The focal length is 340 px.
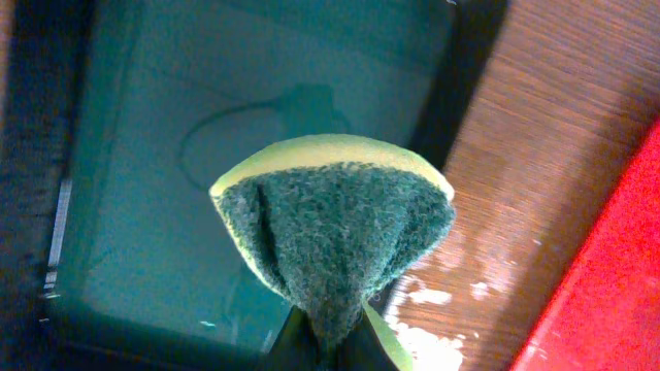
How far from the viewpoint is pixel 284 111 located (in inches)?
7.19

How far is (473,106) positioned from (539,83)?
0.041 m

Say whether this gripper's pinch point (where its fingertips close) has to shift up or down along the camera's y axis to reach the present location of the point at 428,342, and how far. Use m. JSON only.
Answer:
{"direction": "down", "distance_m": 0.072}

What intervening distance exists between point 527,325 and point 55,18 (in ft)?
1.044

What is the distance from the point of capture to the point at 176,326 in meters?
0.207

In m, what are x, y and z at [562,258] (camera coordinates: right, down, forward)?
(0.153, 0.047, 0.219)

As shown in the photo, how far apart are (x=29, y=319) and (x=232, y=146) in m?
0.151

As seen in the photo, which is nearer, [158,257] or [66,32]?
[66,32]

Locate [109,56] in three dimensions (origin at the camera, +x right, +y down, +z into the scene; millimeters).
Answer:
(-113, -67, 169)

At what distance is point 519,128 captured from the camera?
0.197 meters

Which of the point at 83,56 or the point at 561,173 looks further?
the point at 561,173

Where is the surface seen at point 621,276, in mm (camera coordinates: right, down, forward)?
(193, 60, 220)

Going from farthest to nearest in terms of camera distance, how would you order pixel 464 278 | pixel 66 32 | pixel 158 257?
pixel 464 278
pixel 158 257
pixel 66 32

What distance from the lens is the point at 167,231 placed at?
7.61 inches

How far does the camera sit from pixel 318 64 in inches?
7.02

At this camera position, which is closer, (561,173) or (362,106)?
(362,106)

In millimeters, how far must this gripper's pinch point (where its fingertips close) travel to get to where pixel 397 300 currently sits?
136

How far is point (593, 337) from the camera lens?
229mm

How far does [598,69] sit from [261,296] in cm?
24.2

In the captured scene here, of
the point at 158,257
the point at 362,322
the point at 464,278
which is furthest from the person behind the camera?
the point at 464,278

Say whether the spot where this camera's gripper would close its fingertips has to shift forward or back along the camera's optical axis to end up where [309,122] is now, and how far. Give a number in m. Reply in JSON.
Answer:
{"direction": "forward", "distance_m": 0.090}

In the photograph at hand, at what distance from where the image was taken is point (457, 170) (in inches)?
7.88

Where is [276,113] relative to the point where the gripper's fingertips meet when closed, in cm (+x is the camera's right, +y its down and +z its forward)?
(-2.8, -7.3, 8.7)

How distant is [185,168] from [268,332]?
0.376 feet

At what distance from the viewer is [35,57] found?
0.466ft

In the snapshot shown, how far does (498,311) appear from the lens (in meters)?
0.224

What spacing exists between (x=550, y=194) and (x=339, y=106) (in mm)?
143
